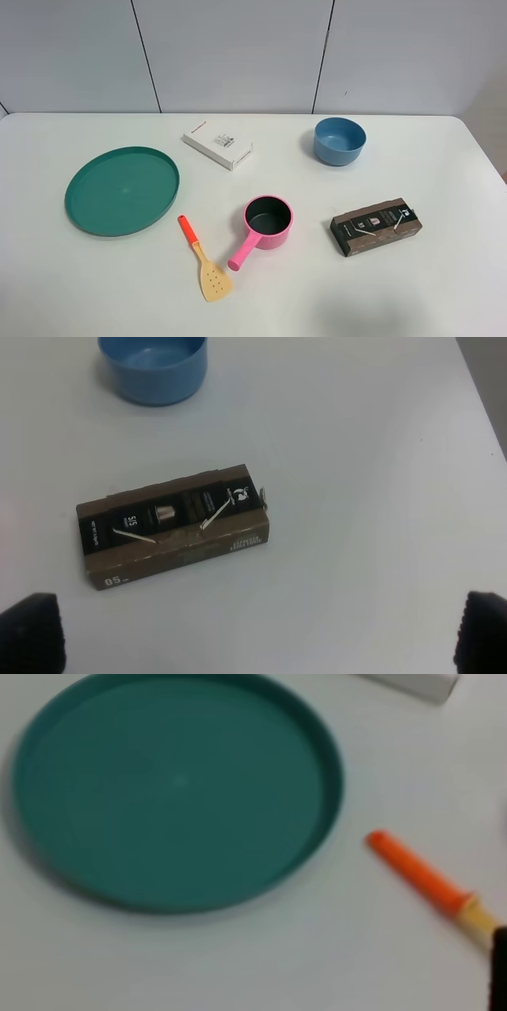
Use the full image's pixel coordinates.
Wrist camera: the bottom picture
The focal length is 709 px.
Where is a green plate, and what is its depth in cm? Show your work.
Pixel: (177, 781)
Opposite edges: (12, 786), (341, 786)
Apparent span = 341 − 12 = 329 px
True span ≈ 22.6 cm
Depth = focal length × true span ÷ apparent span = 709 × 22.6 ÷ 329 = 48.7 cm
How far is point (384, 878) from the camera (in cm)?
46.7
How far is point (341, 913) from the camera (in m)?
0.45
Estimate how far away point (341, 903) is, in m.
0.45
